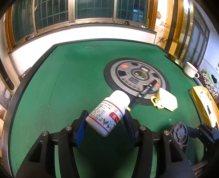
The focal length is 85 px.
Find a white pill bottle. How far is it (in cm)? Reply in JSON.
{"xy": [109, 114], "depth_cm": 9.1}
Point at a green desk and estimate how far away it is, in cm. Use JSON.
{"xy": [68, 82], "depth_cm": 21.7}
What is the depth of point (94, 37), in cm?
103.1
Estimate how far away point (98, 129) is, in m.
0.08
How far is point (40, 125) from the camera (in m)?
0.13
